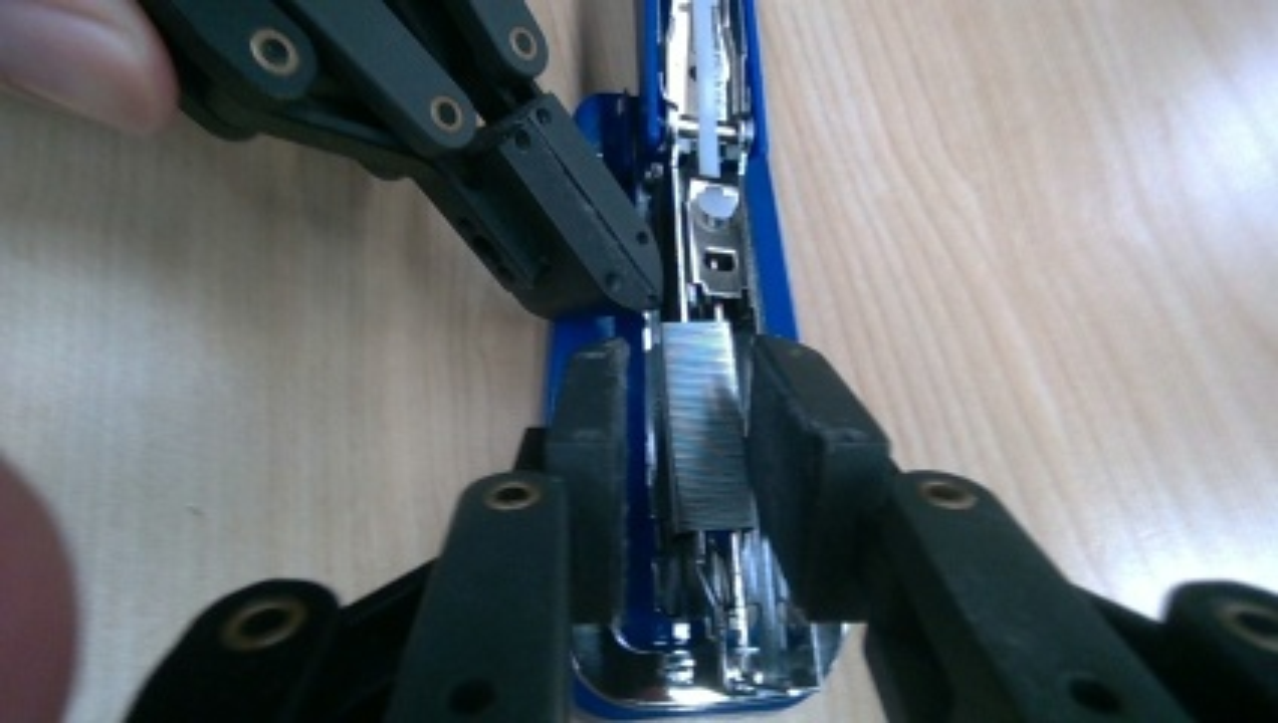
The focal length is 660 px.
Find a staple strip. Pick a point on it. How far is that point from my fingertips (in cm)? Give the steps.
Where the fingertips would meet: at (689, 399), depth ≈ 11.2 cm
Staple strip: at (703, 432), depth ≈ 9.5 cm
Ahead = object depth − fingertip depth = 9.5 − 11.2 = -1.7 cm
Right of the fingertips ≈ 0.1 cm
Down from the fingertips ≈ 0.4 cm
Distance = √(ahead² + right² + down²) = √((-1.7)² + 0.1² + 0.4²) = 1.7 cm
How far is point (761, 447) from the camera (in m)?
0.087
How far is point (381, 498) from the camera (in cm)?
12.2
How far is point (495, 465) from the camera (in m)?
0.130
